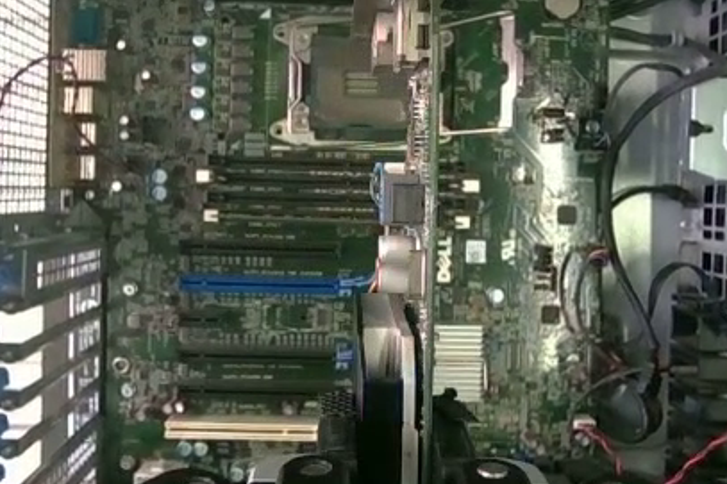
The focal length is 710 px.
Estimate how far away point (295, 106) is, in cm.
40.0
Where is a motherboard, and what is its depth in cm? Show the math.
Pixel: (243, 143)
Opposite edges: (95, 203), (595, 203)
Size in pixels = 595 - 95 = 500 px
True size ≈ 28.7 cm
Distance = focal length * true size / size in pixels = 710 * 28.7 / 500 = 40.8 cm
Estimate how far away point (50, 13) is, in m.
0.36
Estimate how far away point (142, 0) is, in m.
0.40
